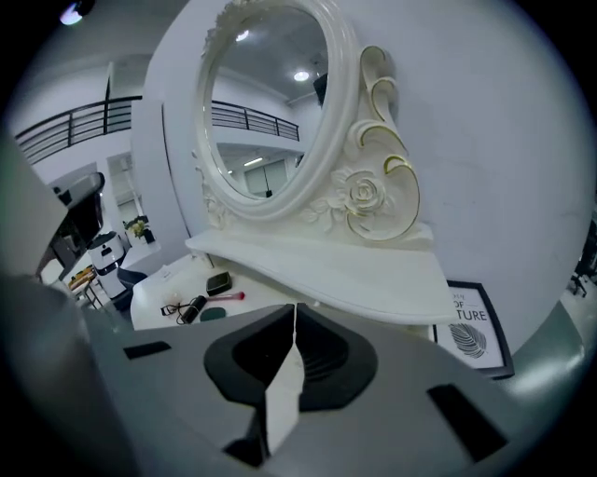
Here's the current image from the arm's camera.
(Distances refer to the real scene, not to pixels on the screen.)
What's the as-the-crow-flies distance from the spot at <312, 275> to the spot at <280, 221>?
The spot at <312, 275> and the spot at <280, 221> sit about 175 millimeters from each other.

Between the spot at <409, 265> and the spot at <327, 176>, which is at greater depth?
Of the two, the spot at <409, 265> and the spot at <327, 176>, the farther is the spot at <327, 176>.

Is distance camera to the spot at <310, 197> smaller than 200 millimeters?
Nope

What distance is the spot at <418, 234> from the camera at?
From the lens, the spot at <418, 234> is about 185 millimeters away.

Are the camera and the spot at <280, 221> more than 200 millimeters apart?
Yep

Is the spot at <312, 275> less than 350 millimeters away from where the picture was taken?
Yep

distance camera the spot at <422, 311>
The z-distance from the camera to the spot at <422, 311> is 106 millimeters.

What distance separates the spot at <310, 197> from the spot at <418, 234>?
The distance from the spot at <310, 197> to the spot at <418, 234> is 199 millimeters.

